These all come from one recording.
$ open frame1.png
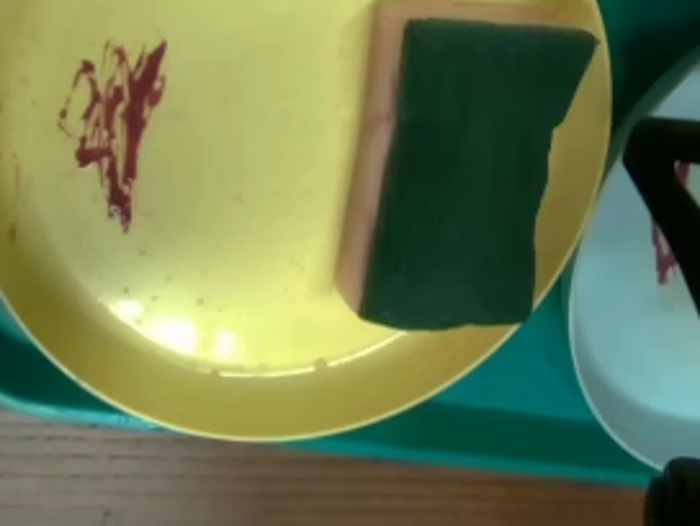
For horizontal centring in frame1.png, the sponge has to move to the left.
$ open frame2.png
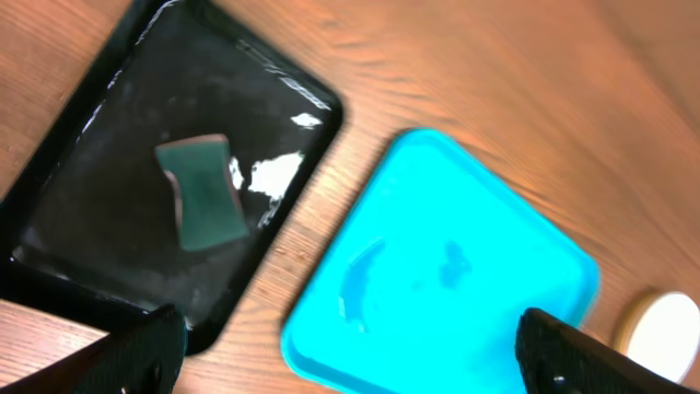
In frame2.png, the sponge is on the left.
